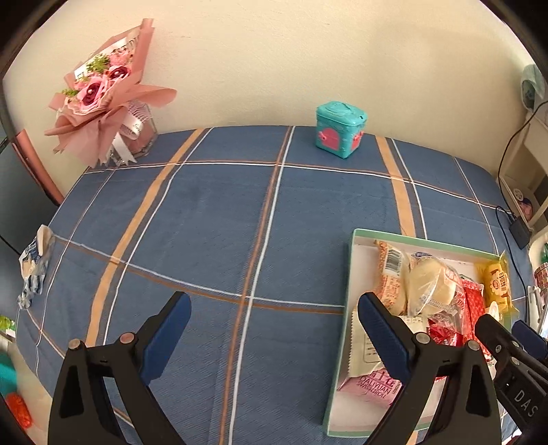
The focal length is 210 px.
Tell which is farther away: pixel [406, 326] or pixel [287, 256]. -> Pixel [287, 256]
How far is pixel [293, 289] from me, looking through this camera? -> Around 234mm
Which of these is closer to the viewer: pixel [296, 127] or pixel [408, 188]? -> Pixel [408, 188]
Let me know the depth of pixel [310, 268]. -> Around 247mm
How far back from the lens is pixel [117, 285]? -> Around 244mm
